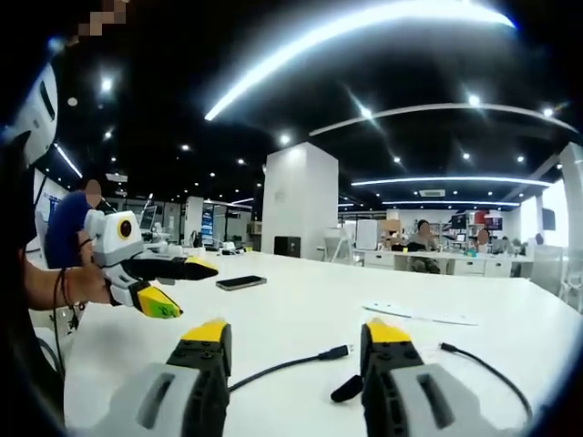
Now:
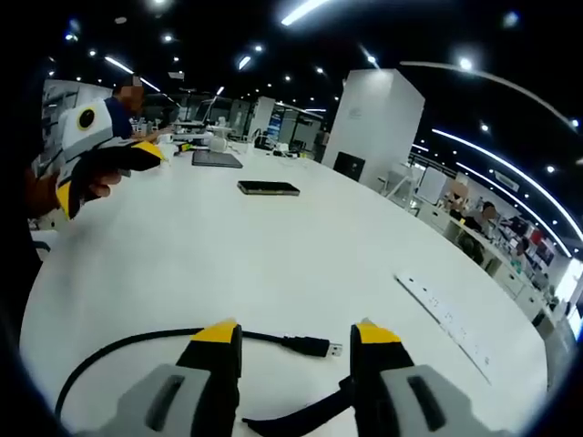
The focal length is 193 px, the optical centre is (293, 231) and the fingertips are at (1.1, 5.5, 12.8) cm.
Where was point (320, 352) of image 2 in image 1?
[344, 353]
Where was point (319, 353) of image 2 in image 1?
[344, 354]
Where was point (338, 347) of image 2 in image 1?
[352, 347]
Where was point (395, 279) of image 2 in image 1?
[364, 308]
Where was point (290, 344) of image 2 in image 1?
[324, 357]
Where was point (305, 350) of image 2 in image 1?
[335, 356]
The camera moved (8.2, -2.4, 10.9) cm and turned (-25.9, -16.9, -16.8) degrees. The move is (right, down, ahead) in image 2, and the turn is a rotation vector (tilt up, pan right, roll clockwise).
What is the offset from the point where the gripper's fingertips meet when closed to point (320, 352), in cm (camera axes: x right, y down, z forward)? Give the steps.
Same point in image 1: (344, 353)
Lens distortion: too large to triangulate
Estimated depth ~ 14.6 cm
Right of the camera ~ 2.4 cm
Down from the camera ~ 10.8 cm
From the fingertips = (right, down, depth) - fingertips = (2.4, 10.8, 14.6) - (1.1, 5.5, 12.8) = (1.3, 5.3, 1.8) cm
Would the fingertips close on that exact spot? no
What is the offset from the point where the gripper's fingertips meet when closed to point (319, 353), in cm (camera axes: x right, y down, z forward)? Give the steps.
Same point in image 1: (344, 354)
Lens distortion: too large to triangulate
Estimated depth ~ 14.6 cm
Right of the camera ~ 2.3 cm
Down from the camera ~ 10.9 cm
From the fingertips = (right, down, depth) - fingertips = (2.3, 10.9, 14.6) - (1.1, 5.5, 12.8) = (1.2, 5.4, 1.8) cm
Would the fingertips close on that exact spot? no
